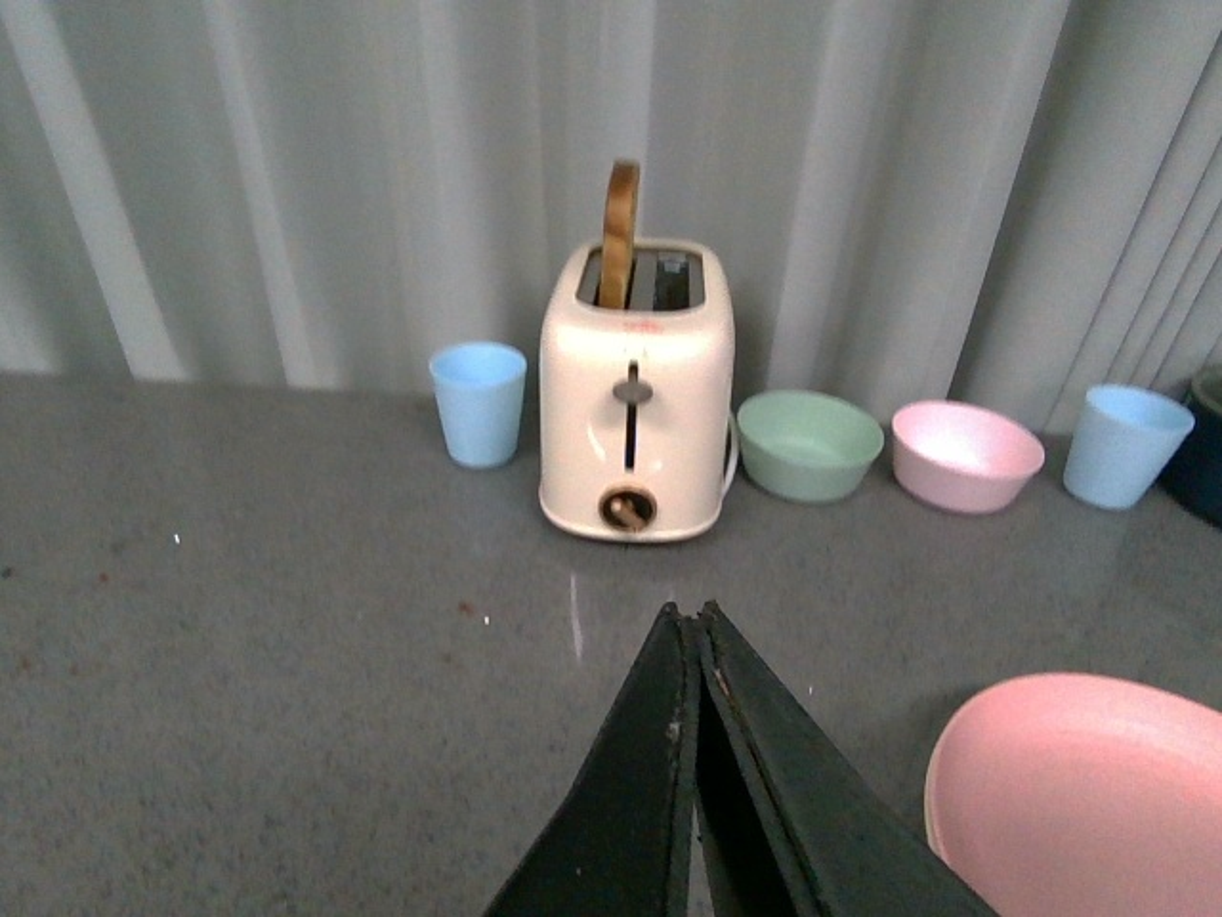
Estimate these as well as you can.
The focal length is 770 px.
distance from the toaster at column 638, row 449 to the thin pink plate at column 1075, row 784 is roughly 12.0 inches
